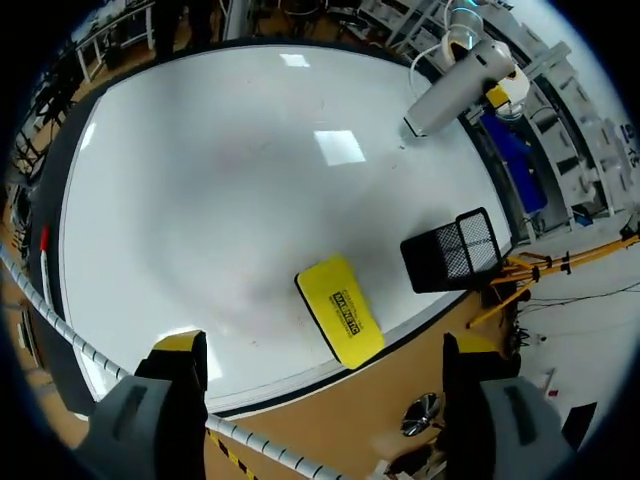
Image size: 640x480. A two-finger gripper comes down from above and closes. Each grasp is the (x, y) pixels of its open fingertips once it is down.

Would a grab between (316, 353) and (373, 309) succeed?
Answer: Yes

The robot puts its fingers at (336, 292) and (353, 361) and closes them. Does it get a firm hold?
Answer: No

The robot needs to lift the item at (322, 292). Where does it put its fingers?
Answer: [[306, 331], [365, 296]]

